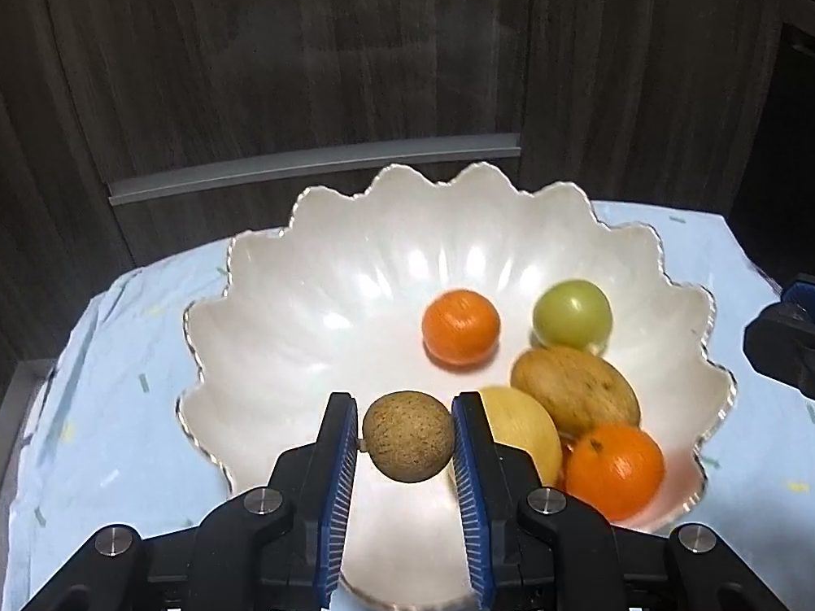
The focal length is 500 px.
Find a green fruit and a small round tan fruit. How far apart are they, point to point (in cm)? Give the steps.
Green fruit: at (573, 314), depth ≈ 26.9 cm
Small round tan fruit: at (407, 438), depth ≈ 10.6 cm
Difference across the image ≈ 9.6 cm
Depth difference = 26.9 - 10.6 = 16.3 cm
Straight-line distance = √(difference across the image² + depth difference²) = √(9.6² + 16.3²) = 18.9 cm
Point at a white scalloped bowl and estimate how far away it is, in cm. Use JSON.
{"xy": [280, 298], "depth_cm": 30.2}
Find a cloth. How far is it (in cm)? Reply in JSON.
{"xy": [101, 444], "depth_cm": 25.4}
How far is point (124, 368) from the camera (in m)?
0.299
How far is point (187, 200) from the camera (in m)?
0.642
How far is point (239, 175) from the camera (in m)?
0.630
